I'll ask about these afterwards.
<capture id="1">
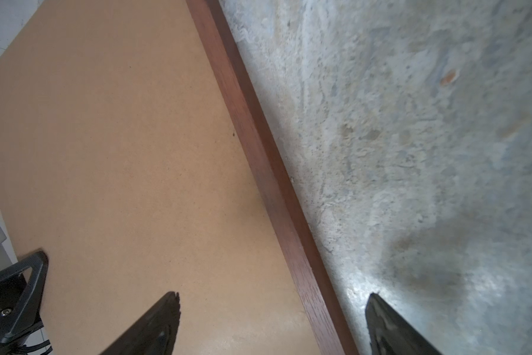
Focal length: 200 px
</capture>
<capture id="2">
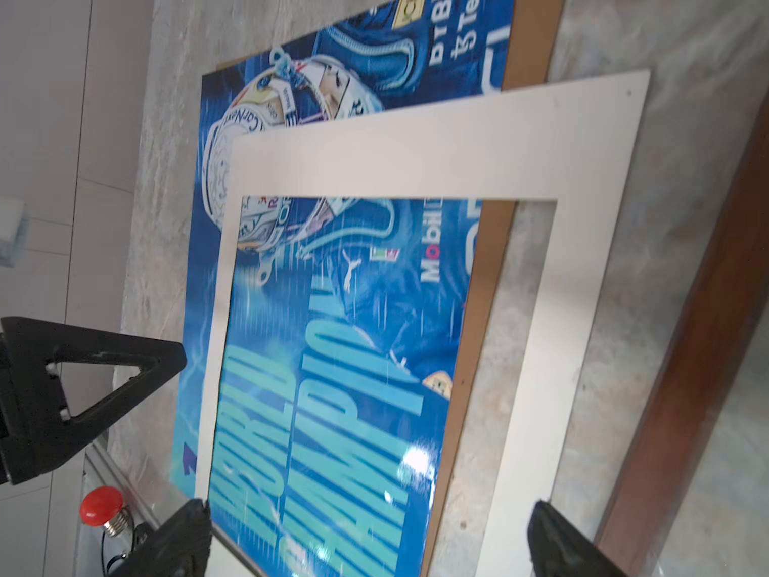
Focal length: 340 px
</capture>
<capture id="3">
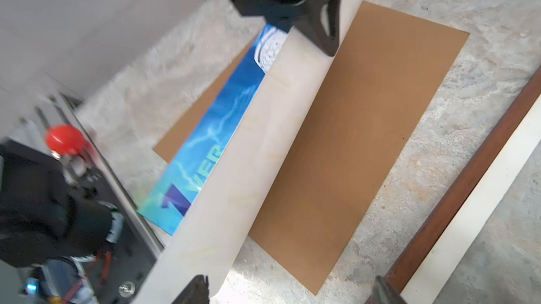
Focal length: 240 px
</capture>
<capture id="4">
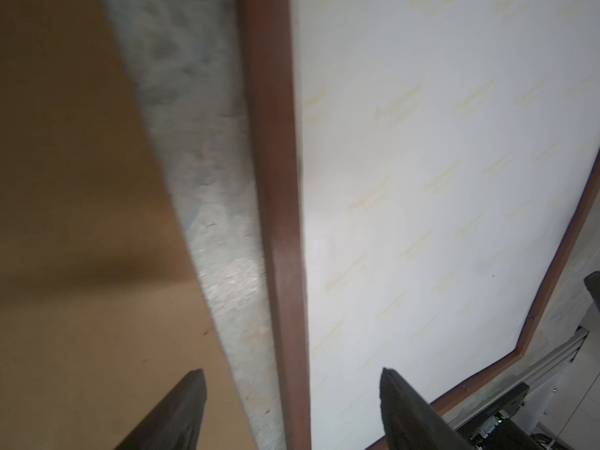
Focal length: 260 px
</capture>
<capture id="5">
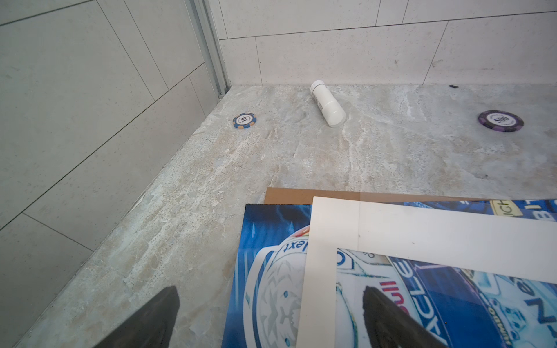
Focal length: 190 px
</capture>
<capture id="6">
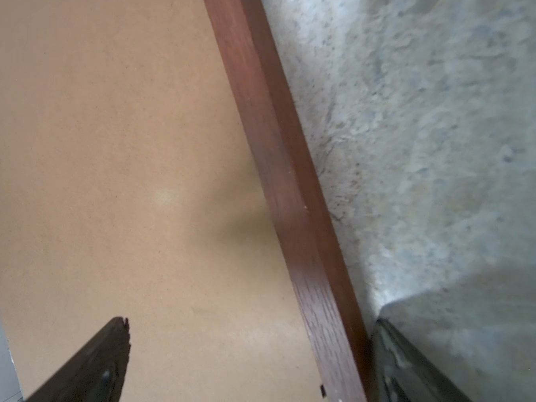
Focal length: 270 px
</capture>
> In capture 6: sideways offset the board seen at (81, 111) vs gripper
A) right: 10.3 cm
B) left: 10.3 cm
B
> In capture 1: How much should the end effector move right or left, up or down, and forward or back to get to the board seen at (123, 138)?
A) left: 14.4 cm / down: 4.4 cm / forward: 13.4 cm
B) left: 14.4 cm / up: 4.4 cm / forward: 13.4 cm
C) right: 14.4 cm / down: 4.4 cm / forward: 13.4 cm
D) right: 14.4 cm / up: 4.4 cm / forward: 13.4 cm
B
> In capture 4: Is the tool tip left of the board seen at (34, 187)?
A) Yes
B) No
B
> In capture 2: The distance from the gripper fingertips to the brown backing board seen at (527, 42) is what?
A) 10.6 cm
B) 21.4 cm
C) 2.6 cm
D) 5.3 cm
B
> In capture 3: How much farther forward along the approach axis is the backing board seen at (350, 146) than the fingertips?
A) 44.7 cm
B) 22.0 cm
B
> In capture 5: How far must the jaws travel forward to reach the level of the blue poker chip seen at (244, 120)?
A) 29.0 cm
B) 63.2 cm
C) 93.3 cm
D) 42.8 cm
A
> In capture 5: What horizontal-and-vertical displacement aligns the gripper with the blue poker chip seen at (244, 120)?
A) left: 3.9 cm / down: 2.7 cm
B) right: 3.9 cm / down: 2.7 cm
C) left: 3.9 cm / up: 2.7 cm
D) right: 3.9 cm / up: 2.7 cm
C
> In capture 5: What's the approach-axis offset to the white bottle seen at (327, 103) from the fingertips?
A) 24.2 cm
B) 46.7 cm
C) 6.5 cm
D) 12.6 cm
A
